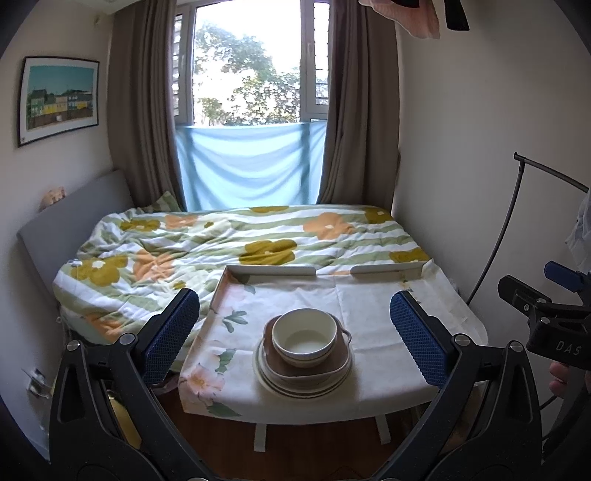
less depth (the spot at pixel (320, 154) vs the bed seen at (236, 252)):
The bed seen at (236, 252)
d(the spot at pixel (404, 201), the bed seen at (236, 252)):
1.16 m
camera-to-spot at pixel (456, 349) distance:
0.06 m
farther item, the spot at pixel (106, 242) vs the spot at pixel (404, 201):
The spot at pixel (404, 201)
the spot at pixel (215, 113) depth from viewpoint:
1.56 m
